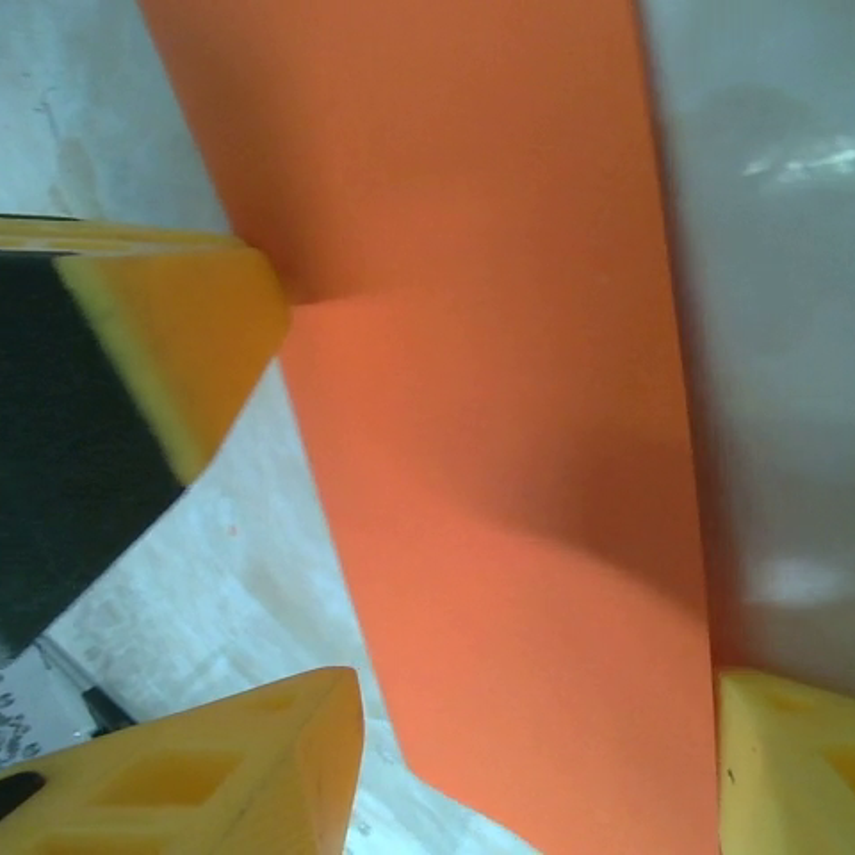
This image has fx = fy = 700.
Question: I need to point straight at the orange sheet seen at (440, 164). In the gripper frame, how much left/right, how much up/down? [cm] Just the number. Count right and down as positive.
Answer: [-1.2, -6.4]

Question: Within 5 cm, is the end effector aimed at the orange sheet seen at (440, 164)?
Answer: No

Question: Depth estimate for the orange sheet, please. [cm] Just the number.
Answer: 9.4

